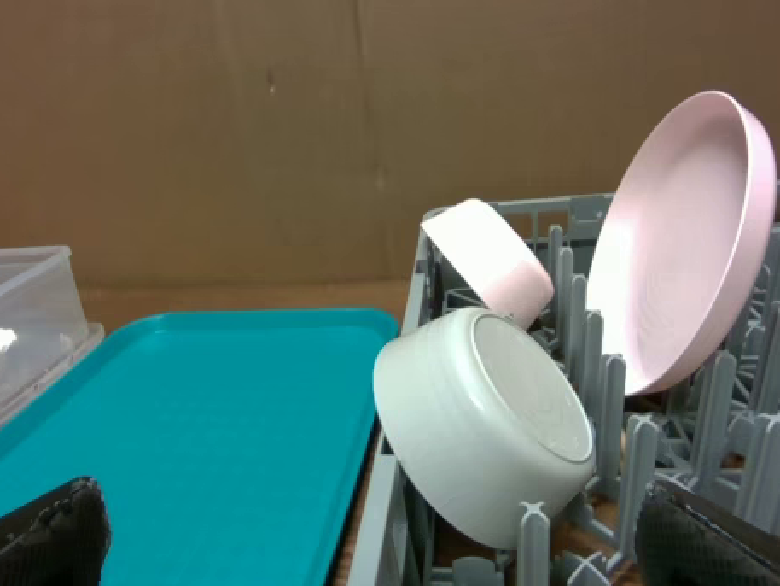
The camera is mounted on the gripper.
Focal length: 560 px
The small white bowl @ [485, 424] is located 14 cm from the end effector's fingertips.
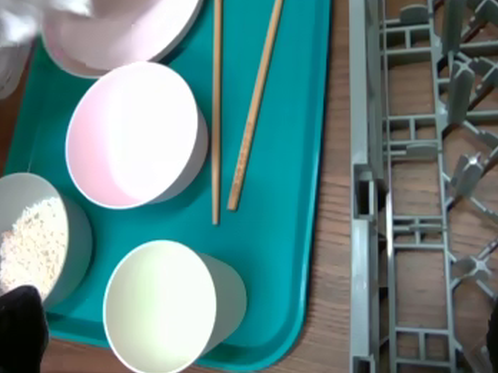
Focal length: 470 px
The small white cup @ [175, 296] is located 22 cm from the end effector's fingertips.
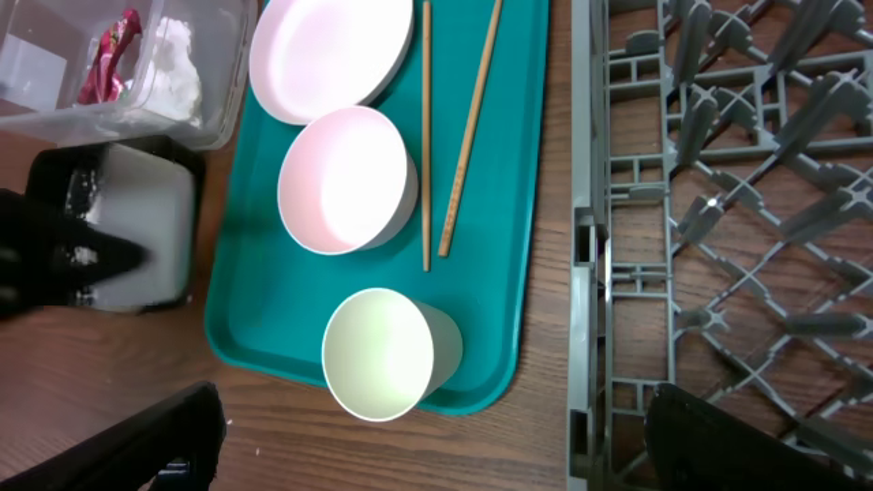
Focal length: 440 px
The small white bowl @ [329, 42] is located 42 cm from the end effector's fingertips.
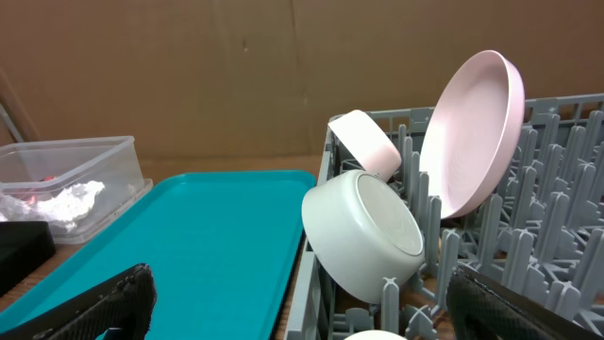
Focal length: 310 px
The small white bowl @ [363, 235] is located 14 cm from the end effector's fingertips.
